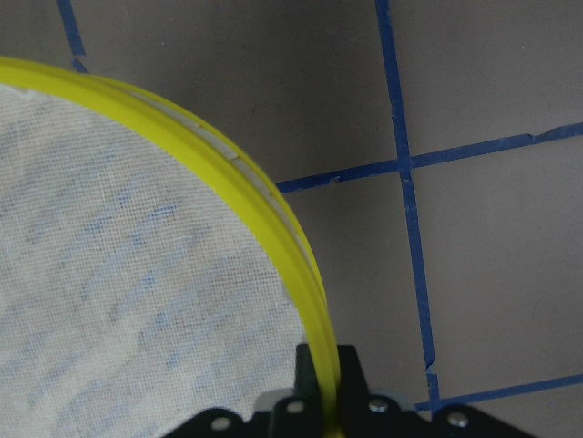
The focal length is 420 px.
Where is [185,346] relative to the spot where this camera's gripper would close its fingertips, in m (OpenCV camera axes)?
(-0.055, -0.006, 0.011)

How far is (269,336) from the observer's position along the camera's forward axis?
0.535 feet

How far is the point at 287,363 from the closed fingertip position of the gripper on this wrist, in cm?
1.5

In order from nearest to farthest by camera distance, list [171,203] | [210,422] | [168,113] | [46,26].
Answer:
[210,422] < [168,113] < [171,203] < [46,26]

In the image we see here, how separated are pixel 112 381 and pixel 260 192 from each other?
112 millimetres

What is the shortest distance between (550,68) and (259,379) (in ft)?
1.064

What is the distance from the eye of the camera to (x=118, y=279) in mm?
166

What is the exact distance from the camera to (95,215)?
0.157 m

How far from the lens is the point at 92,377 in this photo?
6.99 inches

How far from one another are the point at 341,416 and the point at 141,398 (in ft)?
0.326

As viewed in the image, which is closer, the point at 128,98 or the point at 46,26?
the point at 128,98

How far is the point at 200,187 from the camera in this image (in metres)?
0.149

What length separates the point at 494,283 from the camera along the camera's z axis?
378 mm

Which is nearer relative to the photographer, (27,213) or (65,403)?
(27,213)

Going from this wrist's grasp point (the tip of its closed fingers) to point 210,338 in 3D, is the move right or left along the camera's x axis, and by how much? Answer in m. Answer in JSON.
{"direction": "left", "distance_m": 0.045}

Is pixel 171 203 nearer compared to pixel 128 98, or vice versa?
pixel 128 98

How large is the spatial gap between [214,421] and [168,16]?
0.307m

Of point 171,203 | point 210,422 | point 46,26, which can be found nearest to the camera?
point 210,422

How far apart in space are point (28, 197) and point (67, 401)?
9.0 centimetres

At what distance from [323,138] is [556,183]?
0.199 m

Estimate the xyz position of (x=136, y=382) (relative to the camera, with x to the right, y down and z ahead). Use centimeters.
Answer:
(-6.6, 6.9, 17.7)

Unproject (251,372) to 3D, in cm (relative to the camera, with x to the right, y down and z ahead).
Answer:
(-1.7, 6.1, 17.0)

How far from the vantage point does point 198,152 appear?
0.121 m

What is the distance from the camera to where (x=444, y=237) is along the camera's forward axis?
367 millimetres

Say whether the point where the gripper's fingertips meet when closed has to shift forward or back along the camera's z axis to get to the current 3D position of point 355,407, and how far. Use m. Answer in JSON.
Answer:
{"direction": "back", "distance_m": 0.045}

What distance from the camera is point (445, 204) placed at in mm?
359

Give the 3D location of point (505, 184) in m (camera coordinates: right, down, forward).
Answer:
(0.177, -0.029, 0.355)
